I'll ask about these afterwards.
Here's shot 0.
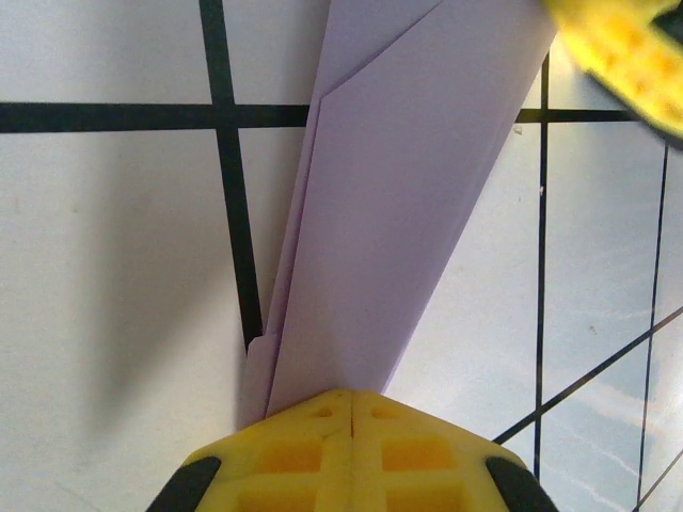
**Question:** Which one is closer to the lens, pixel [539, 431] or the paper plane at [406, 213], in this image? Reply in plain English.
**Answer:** Looks like the paper plane at [406, 213].

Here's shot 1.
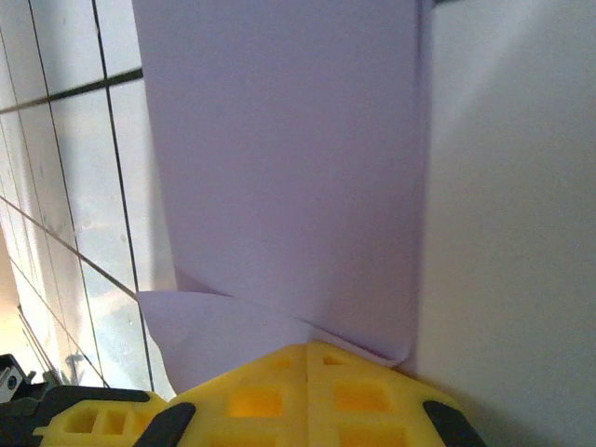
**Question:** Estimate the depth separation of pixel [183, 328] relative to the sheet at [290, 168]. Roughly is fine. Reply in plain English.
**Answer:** Pixel [183, 328] is farther by 5 centimetres.

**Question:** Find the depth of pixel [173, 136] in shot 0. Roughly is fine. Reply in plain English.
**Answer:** Roughly 7 centimetres.

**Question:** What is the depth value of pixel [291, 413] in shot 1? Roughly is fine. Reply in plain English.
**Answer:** 6 centimetres, roughly.

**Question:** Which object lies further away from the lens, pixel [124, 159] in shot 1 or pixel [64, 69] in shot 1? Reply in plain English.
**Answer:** I'd go with pixel [64, 69] in shot 1.

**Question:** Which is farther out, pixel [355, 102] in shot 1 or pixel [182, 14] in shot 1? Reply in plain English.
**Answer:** I'd go with pixel [182, 14] in shot 1.

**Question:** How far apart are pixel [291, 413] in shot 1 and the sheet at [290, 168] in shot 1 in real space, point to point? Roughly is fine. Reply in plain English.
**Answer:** I'd say 5 centimetres.

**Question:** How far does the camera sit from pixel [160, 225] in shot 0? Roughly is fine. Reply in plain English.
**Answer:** Around 7 centimetres.

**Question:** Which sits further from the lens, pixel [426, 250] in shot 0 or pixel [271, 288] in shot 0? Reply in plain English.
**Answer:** Pixel [426, 250] in shot 0 is the more distant one.

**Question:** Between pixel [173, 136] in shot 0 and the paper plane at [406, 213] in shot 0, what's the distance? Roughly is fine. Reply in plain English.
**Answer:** approx 5 centimetres

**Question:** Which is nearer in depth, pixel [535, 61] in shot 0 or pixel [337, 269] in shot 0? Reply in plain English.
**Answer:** It's pixel [337, 269] in shot 0.

